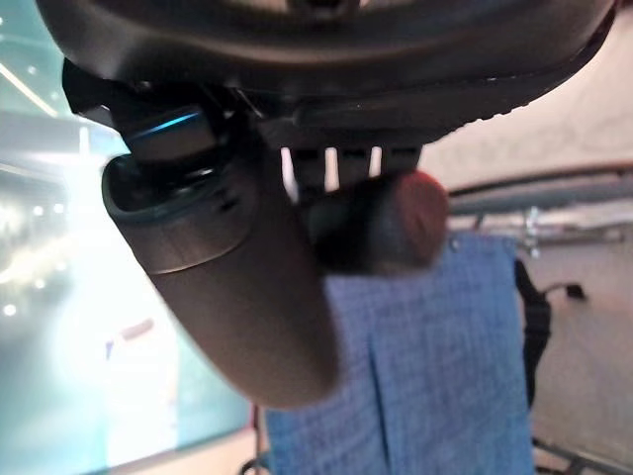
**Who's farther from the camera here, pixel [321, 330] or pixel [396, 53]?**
Pixel [321, 330] sits farther back.

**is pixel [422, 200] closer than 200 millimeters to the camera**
yes

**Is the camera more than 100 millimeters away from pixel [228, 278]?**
no

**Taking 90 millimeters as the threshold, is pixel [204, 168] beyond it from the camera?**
no

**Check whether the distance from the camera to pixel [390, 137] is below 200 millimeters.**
yes

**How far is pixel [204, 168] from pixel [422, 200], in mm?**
Approximately 71 millimeters.

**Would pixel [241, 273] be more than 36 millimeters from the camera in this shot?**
yes

